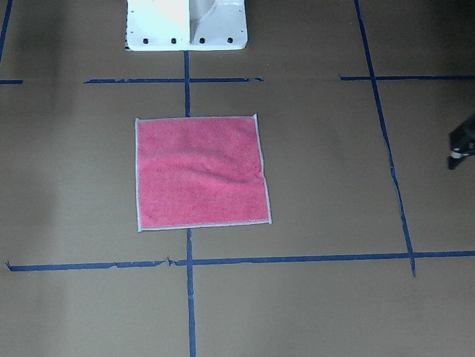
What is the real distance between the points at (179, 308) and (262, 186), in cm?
27.5
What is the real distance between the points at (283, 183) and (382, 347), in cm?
33.9
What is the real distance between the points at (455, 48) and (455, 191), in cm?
36.7
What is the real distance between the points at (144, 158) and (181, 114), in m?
0.12
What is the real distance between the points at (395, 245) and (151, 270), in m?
0.45
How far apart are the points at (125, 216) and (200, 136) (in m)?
0.22
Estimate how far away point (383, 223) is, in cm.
88.4
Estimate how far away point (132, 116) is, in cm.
95.5
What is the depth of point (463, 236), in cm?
87.9
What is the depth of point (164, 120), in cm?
95.0
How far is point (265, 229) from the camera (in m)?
0.86
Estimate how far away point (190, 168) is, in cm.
90.3
